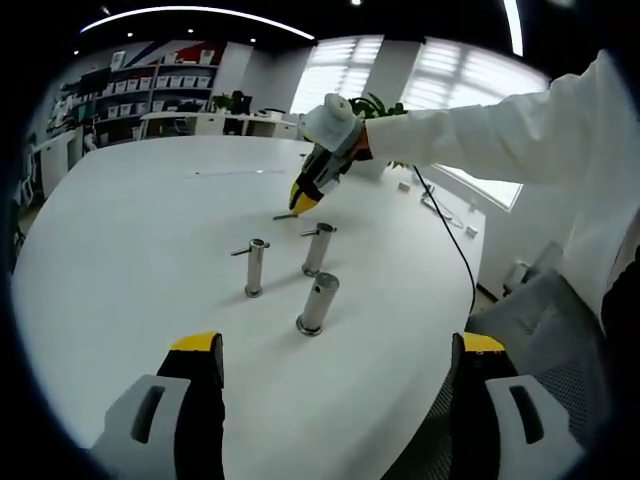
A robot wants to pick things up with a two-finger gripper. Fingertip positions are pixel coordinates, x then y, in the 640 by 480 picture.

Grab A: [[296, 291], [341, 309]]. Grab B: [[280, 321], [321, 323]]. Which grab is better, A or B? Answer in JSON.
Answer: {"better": "A", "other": "slips"}

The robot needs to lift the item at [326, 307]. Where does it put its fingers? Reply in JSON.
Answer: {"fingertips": [[295, 296], [339, 314]]}

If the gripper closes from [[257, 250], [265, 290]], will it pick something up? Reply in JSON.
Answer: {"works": true}

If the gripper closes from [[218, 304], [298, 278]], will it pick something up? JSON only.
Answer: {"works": false, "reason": "misses"}

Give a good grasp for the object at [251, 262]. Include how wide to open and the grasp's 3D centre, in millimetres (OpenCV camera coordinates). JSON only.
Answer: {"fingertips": [[221, 263], [281, 273]], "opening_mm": 59, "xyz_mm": [-78, 23, 188]}

